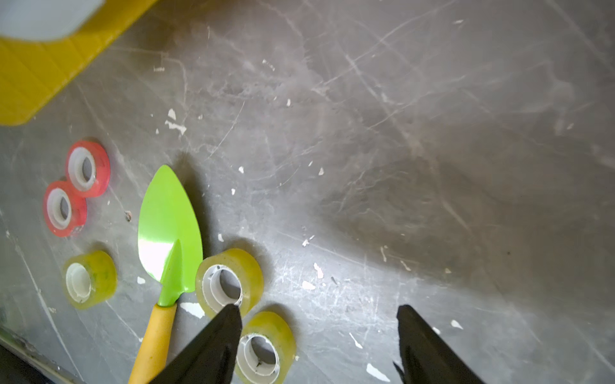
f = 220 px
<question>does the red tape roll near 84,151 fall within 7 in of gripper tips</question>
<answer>No.</answer>
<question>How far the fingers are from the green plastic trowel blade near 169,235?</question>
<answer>About 6.2 in.</answer>
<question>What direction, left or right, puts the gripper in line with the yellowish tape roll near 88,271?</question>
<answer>Left.</answer>
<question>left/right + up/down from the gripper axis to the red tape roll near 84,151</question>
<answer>Left: 8.9 in and up: 1.1 in.</answer>
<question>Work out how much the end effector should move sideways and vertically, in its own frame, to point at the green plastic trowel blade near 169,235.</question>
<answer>Left: 5.0 in and down: 1.1 in.</answer>
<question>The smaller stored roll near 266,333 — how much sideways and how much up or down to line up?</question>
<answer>Left: 1.4 in and down: 2.5 in.</answer>
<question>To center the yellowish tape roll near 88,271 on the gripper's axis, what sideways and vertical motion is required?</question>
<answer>Left: 8.3 in and down: 2.5 in.</answer>
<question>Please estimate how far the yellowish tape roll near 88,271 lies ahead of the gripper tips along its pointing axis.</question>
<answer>About 3.4 in.</answer>
